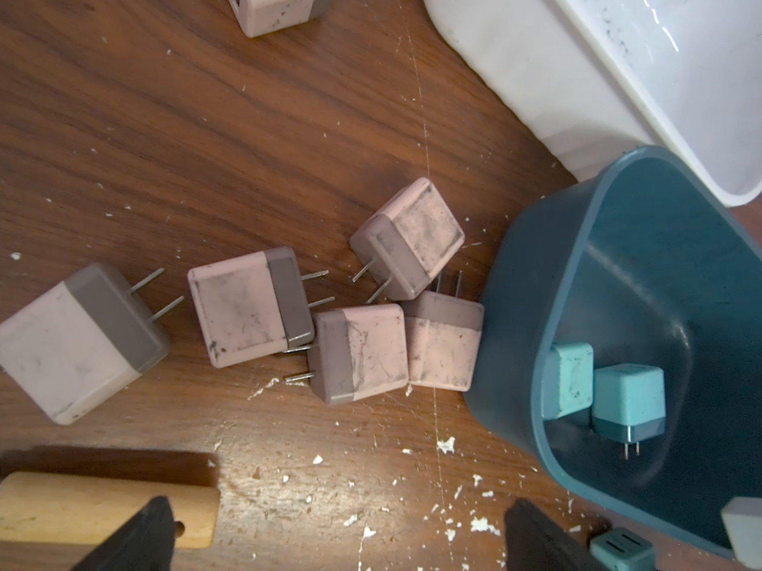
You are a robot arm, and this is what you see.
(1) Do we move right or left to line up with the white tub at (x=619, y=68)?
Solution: right
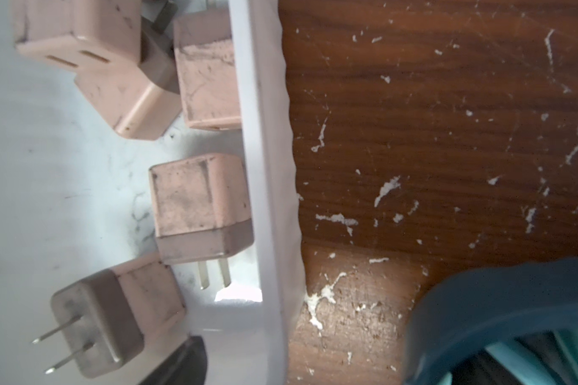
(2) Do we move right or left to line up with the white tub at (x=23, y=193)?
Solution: left
